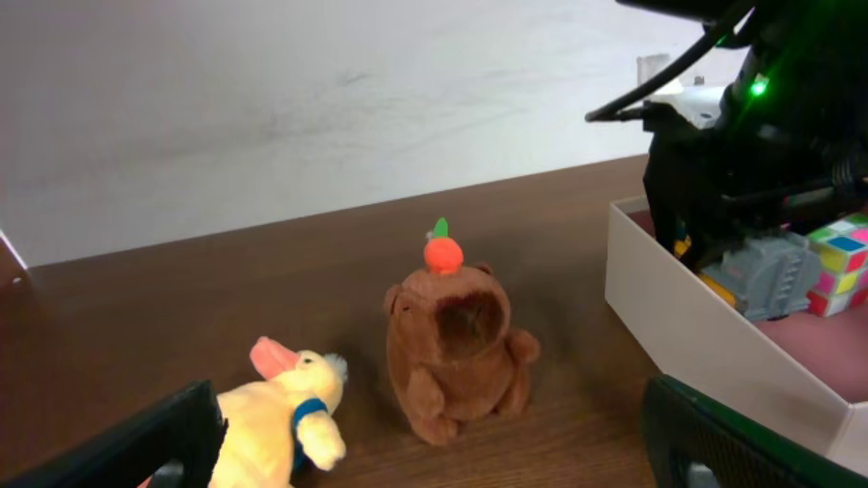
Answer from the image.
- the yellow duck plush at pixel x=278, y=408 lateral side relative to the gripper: left
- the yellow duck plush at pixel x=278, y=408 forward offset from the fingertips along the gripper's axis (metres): 0.121
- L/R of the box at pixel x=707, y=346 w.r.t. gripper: right
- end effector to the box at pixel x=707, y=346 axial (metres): 0.126
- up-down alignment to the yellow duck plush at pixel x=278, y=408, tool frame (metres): 0.130 down
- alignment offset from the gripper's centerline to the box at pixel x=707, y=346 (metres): 0.154 right, 0.087 down
